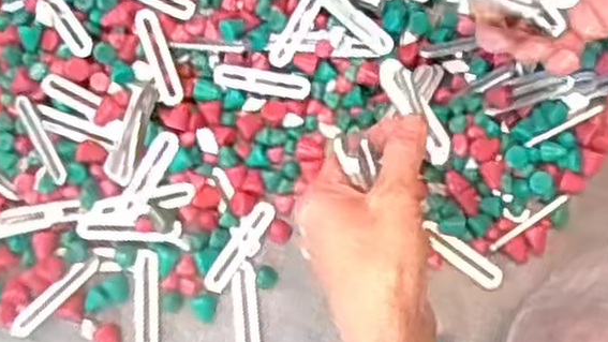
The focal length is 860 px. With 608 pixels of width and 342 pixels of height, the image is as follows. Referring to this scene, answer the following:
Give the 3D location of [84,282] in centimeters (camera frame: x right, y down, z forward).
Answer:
(-12.7, 6.4, 53.3)

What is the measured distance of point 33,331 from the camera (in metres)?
0.532

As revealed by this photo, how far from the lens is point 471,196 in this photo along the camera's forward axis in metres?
0.508

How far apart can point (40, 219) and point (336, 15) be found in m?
0.212

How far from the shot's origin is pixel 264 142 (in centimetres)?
53.3

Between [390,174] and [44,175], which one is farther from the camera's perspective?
[44,175]

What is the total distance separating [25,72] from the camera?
53.5cm

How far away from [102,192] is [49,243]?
4.3cm

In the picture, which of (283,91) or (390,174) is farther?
(283,91)

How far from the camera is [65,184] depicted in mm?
530

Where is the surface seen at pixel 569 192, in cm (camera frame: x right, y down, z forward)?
(15.9, 1.3, 50.0)

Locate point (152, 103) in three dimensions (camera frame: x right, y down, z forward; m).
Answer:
(-0.090, -0.041, 0.533)

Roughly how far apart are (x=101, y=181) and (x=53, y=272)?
60 millimetres

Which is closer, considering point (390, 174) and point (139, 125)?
point (390, 174)

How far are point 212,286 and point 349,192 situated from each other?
13.7 cm

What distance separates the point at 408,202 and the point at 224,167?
0.164m

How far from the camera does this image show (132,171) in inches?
20.71

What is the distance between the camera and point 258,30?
53.2 cm

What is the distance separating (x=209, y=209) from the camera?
52.9 cm

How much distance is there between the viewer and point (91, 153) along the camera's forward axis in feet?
1.741
